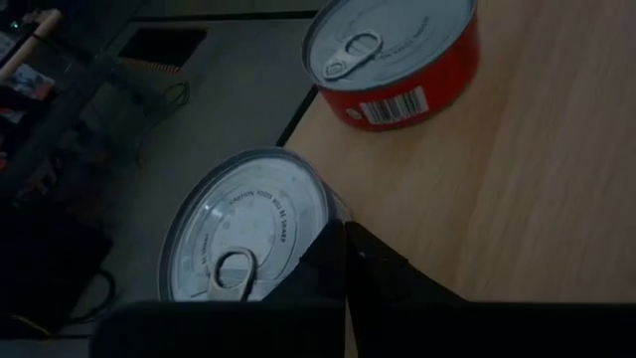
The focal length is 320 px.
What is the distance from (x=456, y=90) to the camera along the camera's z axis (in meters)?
0.149

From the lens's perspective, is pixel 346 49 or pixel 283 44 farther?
pixel 283 44

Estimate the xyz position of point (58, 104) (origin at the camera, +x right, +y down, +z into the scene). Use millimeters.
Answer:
(-1508, -442, 1834)

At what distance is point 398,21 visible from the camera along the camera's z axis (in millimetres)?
147

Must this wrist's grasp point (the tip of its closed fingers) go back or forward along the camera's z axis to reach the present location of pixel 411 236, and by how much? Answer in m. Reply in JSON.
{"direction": "forward", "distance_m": 0.027}

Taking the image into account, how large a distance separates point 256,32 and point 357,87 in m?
2.099

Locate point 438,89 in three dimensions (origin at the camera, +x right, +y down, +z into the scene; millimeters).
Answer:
(53, -41, 143)

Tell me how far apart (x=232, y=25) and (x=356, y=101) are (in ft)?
7.835

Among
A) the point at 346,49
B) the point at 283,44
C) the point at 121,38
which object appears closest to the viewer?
the point at 346,49

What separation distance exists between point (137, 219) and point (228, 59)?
3.566ft

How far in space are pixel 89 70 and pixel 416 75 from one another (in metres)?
2.405

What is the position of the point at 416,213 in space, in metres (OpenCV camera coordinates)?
(0.042, 0.014, 0.140)

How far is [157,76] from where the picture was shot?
7.688 ft

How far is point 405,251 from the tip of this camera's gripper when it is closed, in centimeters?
3.7

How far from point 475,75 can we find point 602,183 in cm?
7.3

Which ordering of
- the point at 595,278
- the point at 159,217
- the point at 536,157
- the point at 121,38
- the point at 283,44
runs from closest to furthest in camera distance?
the point at 595,278
the point at 536,157
the point at 159,217
the point at 283,44
the point at 121,38

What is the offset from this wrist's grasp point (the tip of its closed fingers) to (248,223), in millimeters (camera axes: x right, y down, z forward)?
(-40, -2, 25)

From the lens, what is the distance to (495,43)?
162mm

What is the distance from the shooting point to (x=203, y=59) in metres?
2.155

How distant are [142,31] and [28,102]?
54.98 inches

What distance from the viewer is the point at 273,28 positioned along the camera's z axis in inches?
76.51

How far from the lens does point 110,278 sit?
146.4 centimetres

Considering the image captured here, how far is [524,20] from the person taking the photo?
0.161 m

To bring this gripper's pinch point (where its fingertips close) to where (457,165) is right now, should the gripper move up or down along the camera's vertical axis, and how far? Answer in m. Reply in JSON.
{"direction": "up", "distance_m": 0.026}

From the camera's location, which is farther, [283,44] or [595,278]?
[283,44]

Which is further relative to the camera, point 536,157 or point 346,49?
point 346,49

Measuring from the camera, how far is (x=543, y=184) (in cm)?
12.3
